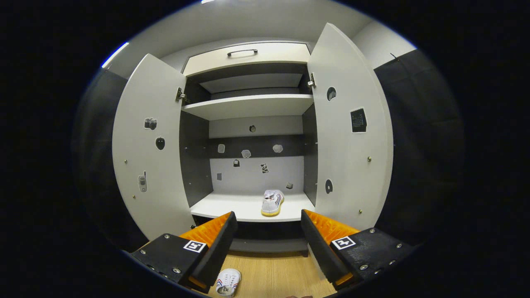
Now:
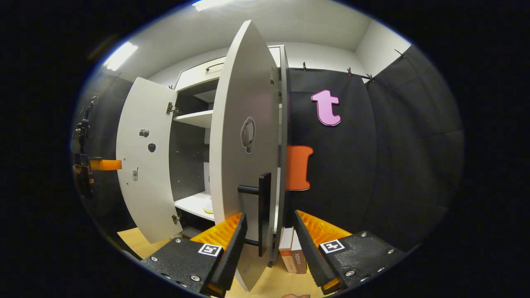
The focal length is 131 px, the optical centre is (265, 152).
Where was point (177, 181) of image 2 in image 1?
[188, 183]
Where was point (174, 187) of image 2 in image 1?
[187, 190]
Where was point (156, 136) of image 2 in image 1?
[164, 128]
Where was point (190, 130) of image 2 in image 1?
[196, 123]
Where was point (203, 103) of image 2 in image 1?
[207, 93]
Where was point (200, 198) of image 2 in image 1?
[215, 199]
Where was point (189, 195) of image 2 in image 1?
[201, 198]
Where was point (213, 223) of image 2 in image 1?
hidden
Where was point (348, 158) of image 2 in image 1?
hidden
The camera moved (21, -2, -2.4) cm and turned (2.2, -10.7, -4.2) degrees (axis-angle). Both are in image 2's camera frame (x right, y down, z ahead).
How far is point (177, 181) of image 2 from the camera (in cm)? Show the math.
In image 1: (188, 183)
Lens distortion: too large to triangulate
Depth ≈ 55.2 cm
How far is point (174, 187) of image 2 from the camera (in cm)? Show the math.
In image 1: (187, 190)
Lens distortion: too large to triangulate
Depth ≈ 52.6 cm
